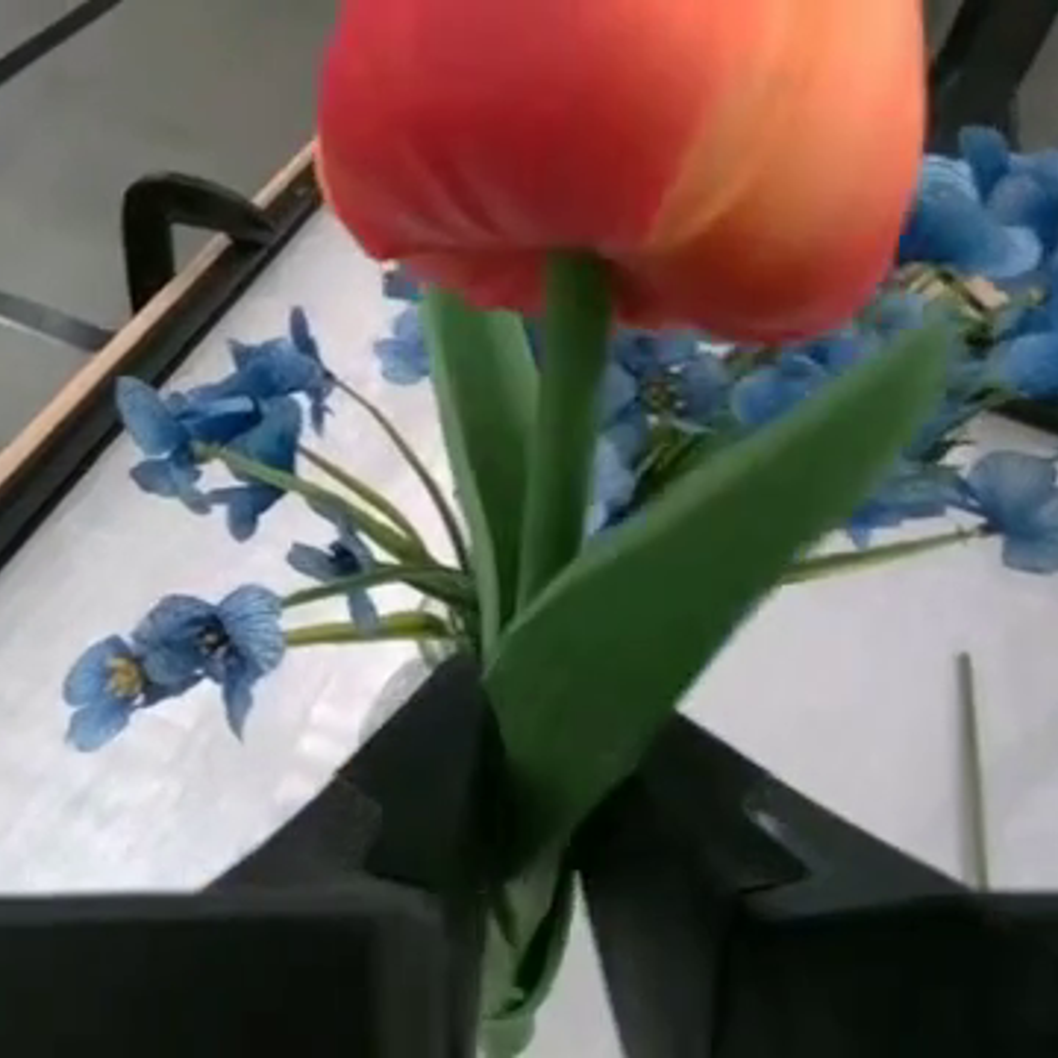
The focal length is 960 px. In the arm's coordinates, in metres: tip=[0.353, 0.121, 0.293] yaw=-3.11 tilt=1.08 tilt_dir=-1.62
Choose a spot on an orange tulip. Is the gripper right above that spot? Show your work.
Orange tulip: pixel (621, 148)
Where the gripper would land: (526, 703)
Offset right in the image: about -0.006 m, after correcting for the viewing angle (in raw pixels, the point is right of the landing spot)
Offset up in the image: about 0.008 m
Image right, in the arm's axes = (cos(yaw), sin(yaw)) = (cos(-3.11), sin(-3.11)) = (-1.000, -0.032)
Image up, in the arm's axes = (-sin(yaw), cos(yaw)) = (0.032, -1.000)
Move = offset right * image right + offset up * image up = -0.006 * (-1.000, -0.032) + 0.008 * (0.032, -1.000) = (0.006, -0.008) m
Target = tip + move = (0.353, 0.121) + (0.006, -0.008) = (0.359, 0.113) m
Distance to move = sqrt(0.006^2 + (-0.008)^2) = 0.010 m
Lined up (within 0.02 m)? 0.010 < 0.02, so yes
